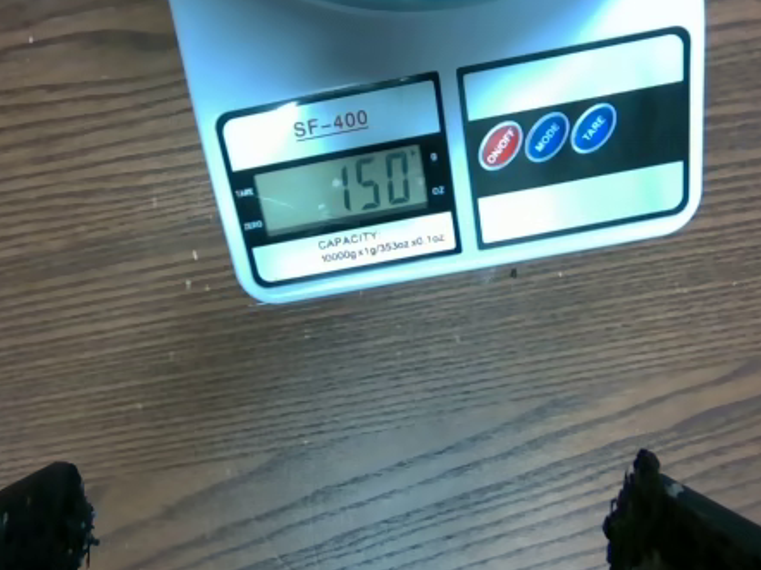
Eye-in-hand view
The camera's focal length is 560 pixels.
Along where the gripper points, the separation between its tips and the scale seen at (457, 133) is 10.5 cm.
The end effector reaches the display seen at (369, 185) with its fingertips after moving 0.3 cm right, 2.7 cm up and 10.2 cm forward.
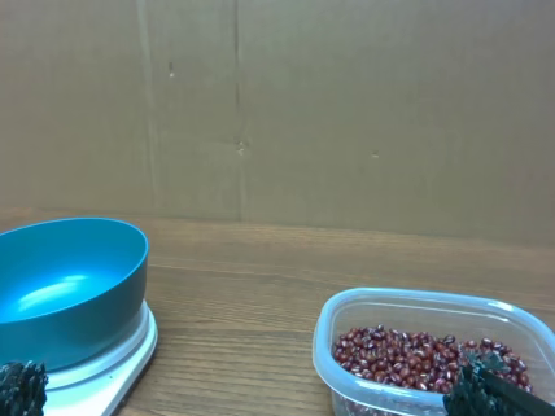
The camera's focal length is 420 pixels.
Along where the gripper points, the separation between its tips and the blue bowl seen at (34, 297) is 26.1 cm.
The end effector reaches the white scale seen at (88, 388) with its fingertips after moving 12.5 cm left, 17.0 cm down and 16.8 cm forward.
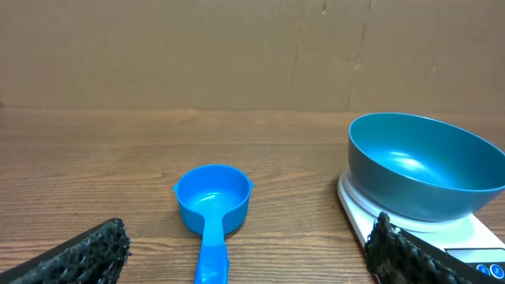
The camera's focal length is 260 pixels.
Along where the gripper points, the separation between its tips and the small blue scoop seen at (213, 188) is 21.0 cm.
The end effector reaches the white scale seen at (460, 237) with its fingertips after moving 23.1 cm right, 14.7 cm down and 13.8 cm forward.
